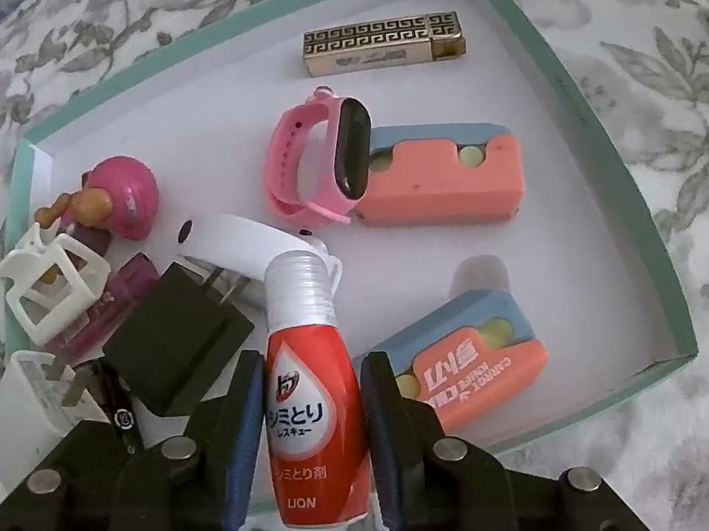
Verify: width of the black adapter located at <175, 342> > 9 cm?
No.
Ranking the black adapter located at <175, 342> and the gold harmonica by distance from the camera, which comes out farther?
The gold harmonica.
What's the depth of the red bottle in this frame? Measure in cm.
Roughly 10.2 cm.
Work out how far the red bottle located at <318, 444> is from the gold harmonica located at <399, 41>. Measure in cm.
Roughly 18.3 cm.
